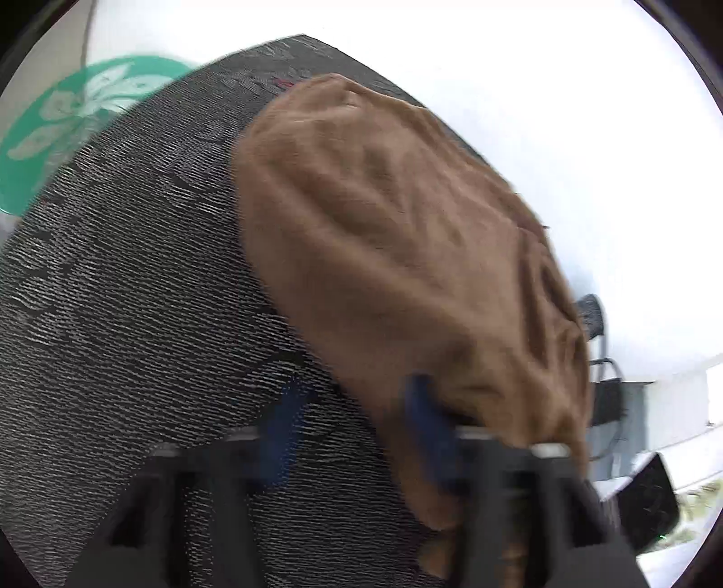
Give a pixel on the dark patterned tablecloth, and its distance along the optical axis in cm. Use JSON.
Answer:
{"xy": [136, 317], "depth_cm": 11.3}

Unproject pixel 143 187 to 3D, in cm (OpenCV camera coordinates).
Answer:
(-14.3, -8.1, 13.1)

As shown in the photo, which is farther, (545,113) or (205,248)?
(545,113)

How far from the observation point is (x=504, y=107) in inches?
15.84

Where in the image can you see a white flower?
[68,127]

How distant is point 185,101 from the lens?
0.166 m

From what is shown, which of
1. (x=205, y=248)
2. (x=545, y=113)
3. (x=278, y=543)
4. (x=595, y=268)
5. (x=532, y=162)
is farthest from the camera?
(x=595, y=268)

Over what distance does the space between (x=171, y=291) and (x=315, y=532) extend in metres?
0.159

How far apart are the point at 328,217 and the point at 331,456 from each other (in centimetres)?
13.0

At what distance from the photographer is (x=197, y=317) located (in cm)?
13.3

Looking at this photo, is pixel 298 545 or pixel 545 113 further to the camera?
pixel 545 113

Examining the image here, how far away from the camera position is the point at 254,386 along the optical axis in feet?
0.455

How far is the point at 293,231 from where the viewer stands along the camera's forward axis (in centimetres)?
11.8

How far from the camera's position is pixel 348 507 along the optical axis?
0.137m

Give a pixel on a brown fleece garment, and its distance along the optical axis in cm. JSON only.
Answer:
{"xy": [398, 235], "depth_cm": 12.7}

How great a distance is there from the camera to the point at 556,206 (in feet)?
1.883

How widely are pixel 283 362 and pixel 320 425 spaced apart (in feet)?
0.137

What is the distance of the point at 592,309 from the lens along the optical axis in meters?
0.760

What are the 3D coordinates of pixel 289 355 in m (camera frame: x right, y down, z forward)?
(-0.039, 0.026, 0.155)
